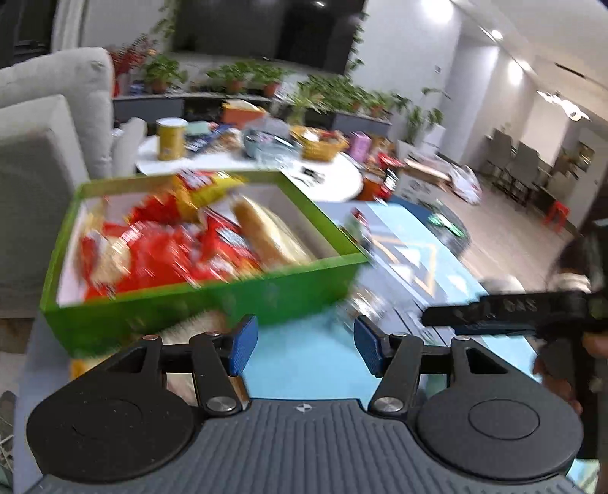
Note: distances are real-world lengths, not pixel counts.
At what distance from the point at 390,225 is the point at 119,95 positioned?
2233mm

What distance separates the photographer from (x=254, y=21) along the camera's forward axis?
5.510ft

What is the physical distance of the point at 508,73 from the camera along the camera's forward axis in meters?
2.862

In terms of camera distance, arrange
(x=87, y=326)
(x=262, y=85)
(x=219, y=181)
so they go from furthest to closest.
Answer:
(x=262, y=85), (x=219, y=181), (x=87, y=326)

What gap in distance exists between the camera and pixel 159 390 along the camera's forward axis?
0.060 metres

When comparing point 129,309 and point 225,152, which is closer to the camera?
point 129,309

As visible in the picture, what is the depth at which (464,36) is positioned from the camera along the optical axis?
8.009 feet

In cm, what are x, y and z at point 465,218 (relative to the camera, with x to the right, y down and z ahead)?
(142.4, -32.7, 220.8)

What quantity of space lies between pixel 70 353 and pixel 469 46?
4.483 meters

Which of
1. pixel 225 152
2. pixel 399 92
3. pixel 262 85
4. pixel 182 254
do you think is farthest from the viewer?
pixel 399 92

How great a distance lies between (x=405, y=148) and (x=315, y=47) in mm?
1417

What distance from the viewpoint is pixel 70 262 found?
7.91 inches

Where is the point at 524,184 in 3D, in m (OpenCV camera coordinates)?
(2.969, -0.965, 2.892)

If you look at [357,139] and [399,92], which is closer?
[357,139]

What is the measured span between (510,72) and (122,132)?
5.049 m

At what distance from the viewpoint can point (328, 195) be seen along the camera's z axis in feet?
2.459

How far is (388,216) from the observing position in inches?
19.74

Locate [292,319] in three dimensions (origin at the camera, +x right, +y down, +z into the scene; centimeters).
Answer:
(-1.1, 5.8, 25.8)

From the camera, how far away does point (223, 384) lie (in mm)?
69

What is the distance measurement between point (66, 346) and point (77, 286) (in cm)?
7.5

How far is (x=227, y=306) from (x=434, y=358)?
15.8 centimetres

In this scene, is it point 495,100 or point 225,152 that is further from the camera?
point 495,100

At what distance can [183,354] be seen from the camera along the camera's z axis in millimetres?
88
